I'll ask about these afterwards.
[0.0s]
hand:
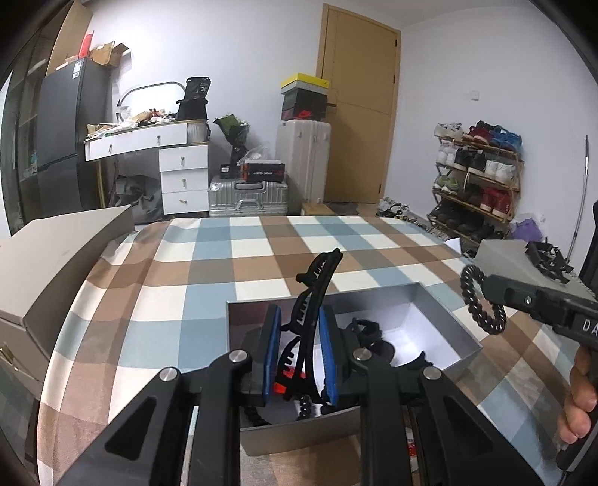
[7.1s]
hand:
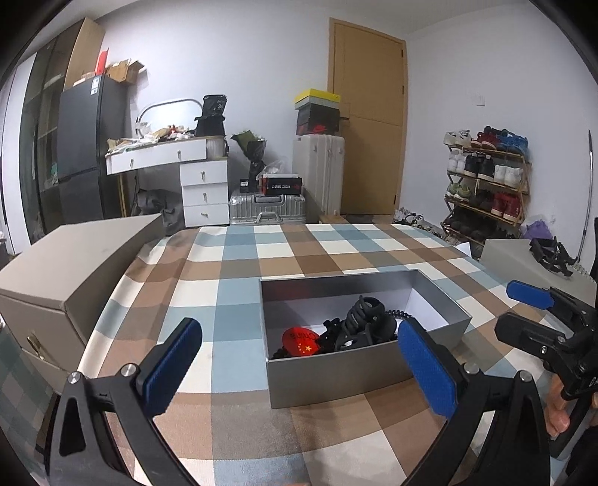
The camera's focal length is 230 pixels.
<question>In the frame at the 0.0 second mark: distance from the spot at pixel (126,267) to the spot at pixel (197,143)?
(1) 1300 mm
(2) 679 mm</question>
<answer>(1)</answer>
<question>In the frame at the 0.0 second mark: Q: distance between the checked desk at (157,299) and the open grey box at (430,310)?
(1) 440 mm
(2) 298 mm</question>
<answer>(2)</answer>
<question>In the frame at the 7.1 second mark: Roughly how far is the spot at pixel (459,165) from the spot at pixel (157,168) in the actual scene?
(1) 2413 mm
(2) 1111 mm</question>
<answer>(1)</answer>
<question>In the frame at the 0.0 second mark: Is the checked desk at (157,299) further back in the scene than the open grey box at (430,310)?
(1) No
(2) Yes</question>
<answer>(2)</answer>
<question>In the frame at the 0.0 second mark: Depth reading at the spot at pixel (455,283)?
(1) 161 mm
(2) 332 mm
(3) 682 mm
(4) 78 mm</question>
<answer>(2)</answer>
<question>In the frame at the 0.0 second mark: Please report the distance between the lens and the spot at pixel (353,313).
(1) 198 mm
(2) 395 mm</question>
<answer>(1)</answer>
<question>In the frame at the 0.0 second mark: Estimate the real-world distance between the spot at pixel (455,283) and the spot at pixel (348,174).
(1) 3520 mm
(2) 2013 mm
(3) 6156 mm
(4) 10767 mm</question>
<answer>(2)</answer>
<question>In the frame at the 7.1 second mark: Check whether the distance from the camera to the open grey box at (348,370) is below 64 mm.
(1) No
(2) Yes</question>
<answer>(1)</answer>
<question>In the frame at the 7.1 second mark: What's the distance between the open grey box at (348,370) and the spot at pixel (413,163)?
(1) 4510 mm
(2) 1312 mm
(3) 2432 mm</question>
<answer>(3)</answer>
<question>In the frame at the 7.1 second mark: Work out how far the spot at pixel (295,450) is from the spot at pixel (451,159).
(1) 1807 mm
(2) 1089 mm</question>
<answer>(1)</answer>
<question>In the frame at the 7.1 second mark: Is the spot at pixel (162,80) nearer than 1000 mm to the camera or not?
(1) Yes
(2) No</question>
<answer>(2)</answer>
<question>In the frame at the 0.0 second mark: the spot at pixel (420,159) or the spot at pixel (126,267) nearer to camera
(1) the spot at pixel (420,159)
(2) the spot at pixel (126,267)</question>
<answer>(2)</answer>
